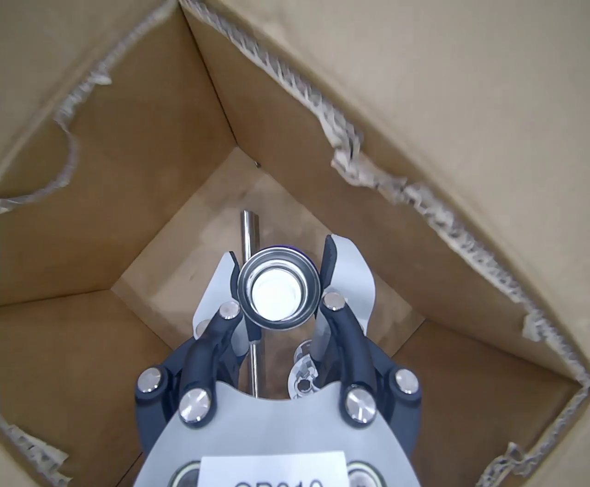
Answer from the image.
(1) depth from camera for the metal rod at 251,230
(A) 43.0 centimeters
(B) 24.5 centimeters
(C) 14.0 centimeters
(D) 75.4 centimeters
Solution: (B) 24.5 centimeters
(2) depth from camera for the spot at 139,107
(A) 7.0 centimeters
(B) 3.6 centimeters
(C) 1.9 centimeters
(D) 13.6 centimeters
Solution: (D) 13.6 centimeters
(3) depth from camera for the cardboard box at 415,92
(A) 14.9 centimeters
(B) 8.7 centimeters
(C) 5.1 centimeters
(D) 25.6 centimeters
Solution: (B) 8.7 centimeters
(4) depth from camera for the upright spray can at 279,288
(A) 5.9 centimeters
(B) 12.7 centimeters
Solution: (B) 12.7 centimeters
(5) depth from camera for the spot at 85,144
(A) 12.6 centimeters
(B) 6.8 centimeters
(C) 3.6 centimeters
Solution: (A) 12.6 centimeters
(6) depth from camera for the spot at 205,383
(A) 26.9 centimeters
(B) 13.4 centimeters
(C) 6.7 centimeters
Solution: (C) 6.7 centimeters
